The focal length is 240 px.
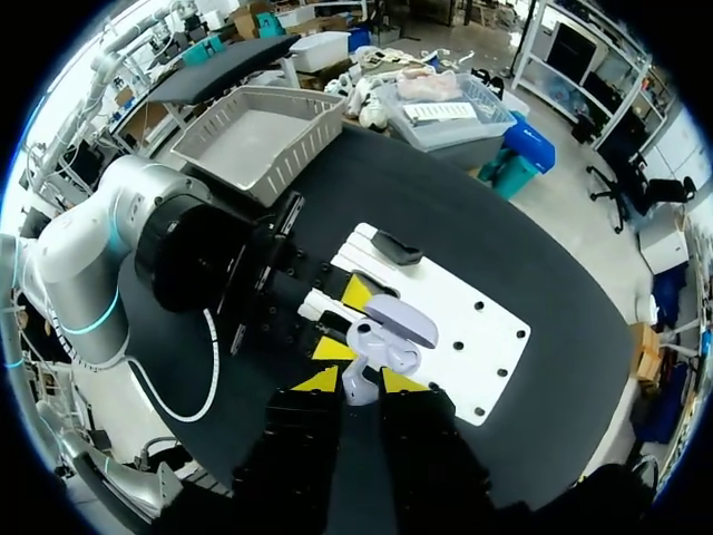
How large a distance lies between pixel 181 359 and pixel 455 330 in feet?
1.43

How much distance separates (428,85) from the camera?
2.004ft

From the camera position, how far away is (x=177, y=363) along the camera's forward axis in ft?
0.98

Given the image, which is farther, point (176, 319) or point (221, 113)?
point (221, 113)

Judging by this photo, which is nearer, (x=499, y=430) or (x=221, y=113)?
(x=499, y=430)

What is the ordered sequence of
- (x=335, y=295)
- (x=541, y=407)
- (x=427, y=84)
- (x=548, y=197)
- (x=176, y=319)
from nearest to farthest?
(x=335, y=295) < (x=541, y=407) < (x=176, y=319) < (x=427, y=84) < (x=548, y=197)

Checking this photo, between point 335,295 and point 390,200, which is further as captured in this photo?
point 390,200

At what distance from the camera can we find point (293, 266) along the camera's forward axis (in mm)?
157

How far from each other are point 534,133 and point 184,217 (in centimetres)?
141.9

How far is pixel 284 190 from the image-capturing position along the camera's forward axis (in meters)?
0.36

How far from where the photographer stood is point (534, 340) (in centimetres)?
27.4

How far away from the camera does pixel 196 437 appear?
263mm

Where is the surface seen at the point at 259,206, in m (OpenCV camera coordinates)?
(-0.174, -0.124, 0.359)

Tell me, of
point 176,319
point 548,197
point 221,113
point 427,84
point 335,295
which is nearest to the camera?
point 335,295

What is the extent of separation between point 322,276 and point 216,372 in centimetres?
27.6

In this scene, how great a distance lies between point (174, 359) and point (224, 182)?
0.33 meters

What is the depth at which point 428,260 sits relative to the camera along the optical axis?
0.31 m

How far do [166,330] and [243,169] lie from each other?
343 millimetres

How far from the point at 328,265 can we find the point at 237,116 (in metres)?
0.58

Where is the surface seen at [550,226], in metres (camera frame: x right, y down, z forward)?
(1.237, -0.347, 1.139)

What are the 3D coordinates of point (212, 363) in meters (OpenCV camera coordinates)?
(-0.232, 0.131, 0.296)

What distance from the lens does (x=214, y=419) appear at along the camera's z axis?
0.894 ft

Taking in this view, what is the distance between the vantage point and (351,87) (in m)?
0.69
